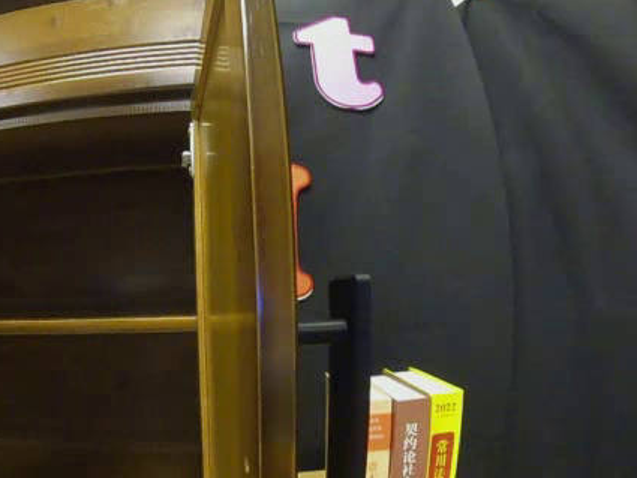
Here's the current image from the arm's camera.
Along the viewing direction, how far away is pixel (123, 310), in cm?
70.7
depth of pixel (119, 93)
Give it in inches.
16.2
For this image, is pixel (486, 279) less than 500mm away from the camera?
No.
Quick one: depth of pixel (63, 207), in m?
0.719
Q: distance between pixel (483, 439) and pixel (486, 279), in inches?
16.1
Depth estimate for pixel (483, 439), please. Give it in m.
0.969
